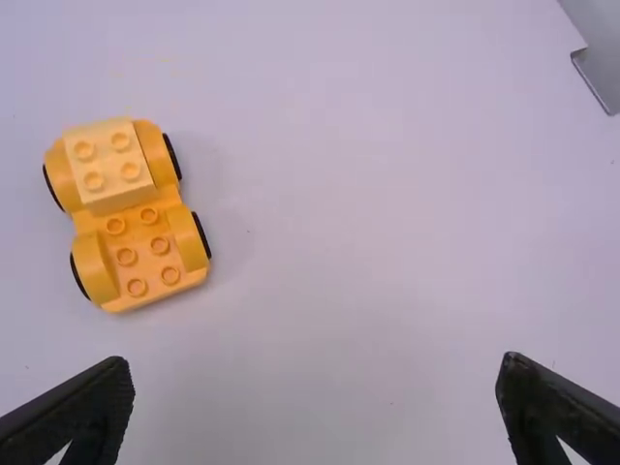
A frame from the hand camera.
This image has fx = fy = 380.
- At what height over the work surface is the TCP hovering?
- 11.4 centimeters
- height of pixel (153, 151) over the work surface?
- 3.3 centimeters
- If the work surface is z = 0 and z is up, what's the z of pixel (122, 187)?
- 4.0 centimeters
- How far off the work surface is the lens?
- 21.3 centimeters
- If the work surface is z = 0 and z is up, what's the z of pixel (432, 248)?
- 0.0 centimeters
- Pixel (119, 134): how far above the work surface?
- 4.2 centimeters
